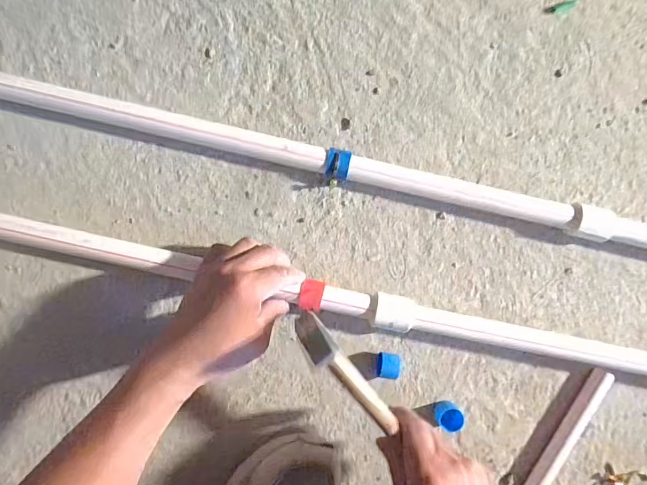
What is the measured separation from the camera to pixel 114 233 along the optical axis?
44.4 cm

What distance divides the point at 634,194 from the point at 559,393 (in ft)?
0.803

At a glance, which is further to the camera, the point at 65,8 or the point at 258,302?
the point at 65,8

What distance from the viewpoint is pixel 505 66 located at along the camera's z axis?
18.59 inches

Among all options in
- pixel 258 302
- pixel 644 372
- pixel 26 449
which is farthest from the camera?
pixel 644 372

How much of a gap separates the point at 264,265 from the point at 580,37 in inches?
16.86

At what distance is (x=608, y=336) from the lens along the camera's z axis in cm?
49.4

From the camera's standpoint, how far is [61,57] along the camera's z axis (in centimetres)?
43.8

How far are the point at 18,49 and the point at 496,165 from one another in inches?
20.39

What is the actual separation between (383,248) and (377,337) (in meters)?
0.098

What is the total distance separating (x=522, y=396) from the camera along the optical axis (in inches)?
19.27

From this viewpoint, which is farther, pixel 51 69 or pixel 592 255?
pixel 592 255

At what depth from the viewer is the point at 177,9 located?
0.445 metres

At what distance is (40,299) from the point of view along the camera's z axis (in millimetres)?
441

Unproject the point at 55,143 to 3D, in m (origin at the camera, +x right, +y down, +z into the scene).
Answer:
(-0.275, -0.102, 0.439)

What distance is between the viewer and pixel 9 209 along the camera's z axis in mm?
434

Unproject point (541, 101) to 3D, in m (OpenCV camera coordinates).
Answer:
(0.243, -0.157, 0.476)

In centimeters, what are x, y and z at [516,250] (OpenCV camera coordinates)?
(21.8, 0.9, 48.2)

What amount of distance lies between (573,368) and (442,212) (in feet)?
0.766

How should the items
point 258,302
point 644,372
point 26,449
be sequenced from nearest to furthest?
point 258,302 < point 26,449 < point 644,372

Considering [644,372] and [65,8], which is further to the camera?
[644,372]

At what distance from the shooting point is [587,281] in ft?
1.607

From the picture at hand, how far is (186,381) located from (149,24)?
1.177 feet
